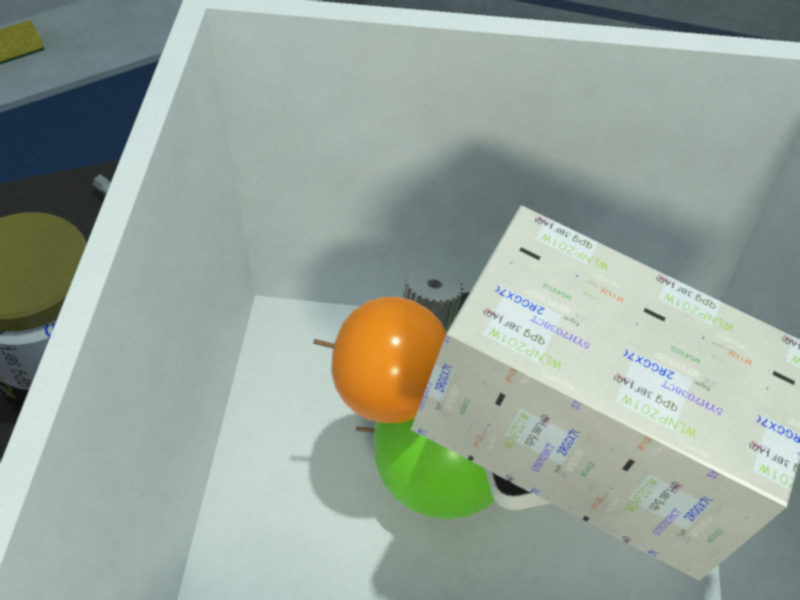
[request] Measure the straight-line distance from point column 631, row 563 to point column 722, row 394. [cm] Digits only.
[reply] 20.0
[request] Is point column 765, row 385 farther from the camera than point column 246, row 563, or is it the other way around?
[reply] point column 246, row 563
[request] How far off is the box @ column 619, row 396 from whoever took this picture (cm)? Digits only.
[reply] 35.3
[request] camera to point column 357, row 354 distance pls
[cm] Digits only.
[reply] 45.5
